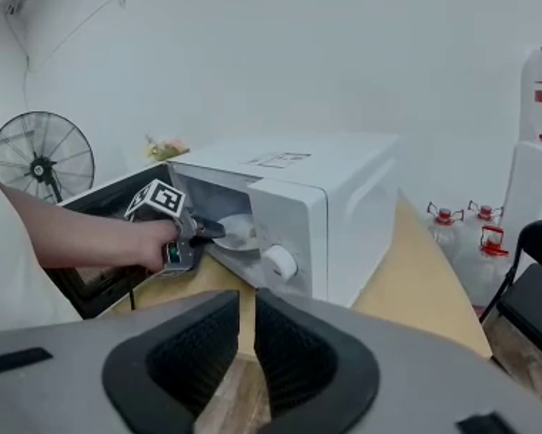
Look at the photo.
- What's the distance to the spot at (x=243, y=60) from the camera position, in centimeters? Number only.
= 88.2
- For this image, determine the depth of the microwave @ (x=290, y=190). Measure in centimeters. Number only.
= 20.3
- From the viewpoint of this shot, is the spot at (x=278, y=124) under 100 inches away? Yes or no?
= yes
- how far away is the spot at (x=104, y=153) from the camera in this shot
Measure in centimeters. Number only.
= 135.3
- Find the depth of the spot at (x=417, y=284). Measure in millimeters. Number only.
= 382
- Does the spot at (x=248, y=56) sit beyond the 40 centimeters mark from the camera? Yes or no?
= yes
